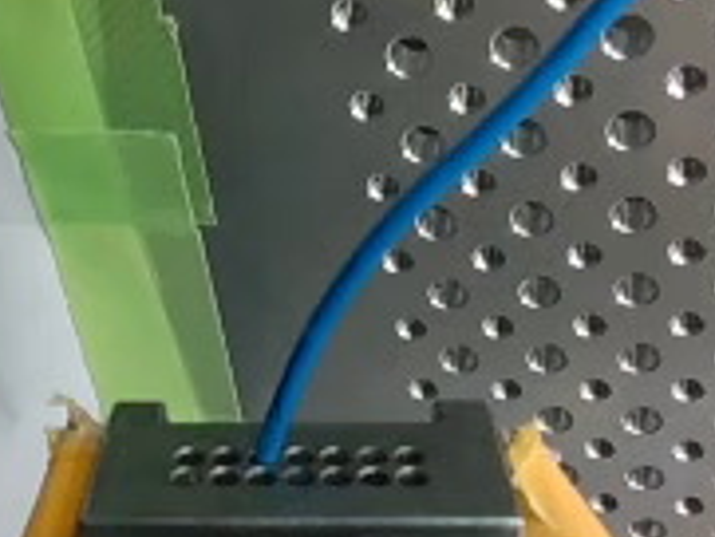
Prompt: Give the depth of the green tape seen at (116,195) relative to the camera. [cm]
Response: 26.9 cm

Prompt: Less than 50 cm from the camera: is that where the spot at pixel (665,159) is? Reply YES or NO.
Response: YES

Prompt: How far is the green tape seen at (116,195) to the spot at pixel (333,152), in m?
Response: 0.054 m

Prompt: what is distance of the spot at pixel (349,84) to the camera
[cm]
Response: 24.0 cm

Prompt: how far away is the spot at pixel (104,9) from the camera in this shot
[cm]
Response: 23.9 cm

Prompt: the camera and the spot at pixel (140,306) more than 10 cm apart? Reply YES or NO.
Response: YES

